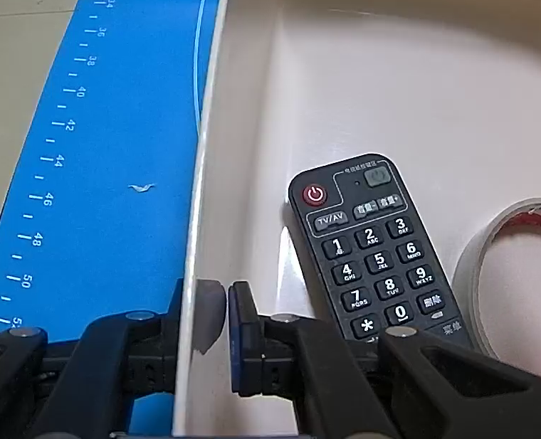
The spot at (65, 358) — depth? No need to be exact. About 9 centimetres.
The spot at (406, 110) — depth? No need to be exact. About 25 centimetres.
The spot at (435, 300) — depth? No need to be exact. About 20 centimetres.
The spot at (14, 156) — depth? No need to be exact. About 72 centimetres.
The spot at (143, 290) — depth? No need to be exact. About 21 centimetres.
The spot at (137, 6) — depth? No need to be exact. About 27 centimetres.
